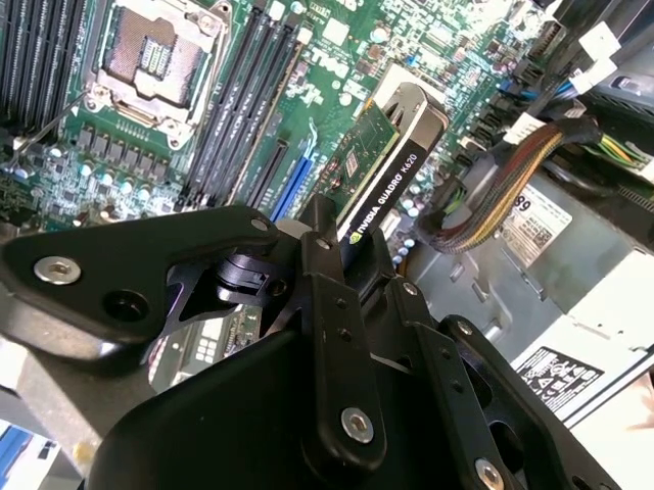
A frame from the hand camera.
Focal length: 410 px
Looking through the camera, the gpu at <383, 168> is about 13 centimeters away.
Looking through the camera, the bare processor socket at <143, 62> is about 26 centimeters away.
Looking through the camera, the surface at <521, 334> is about 22 centimeters away.
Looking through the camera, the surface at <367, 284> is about 13 centimeters away.
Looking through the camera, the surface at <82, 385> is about 6 centimeters away.
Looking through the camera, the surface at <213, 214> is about 10 centimeters away.
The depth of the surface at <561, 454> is 8 centimeters.
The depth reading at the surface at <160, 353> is 28 centimeters.
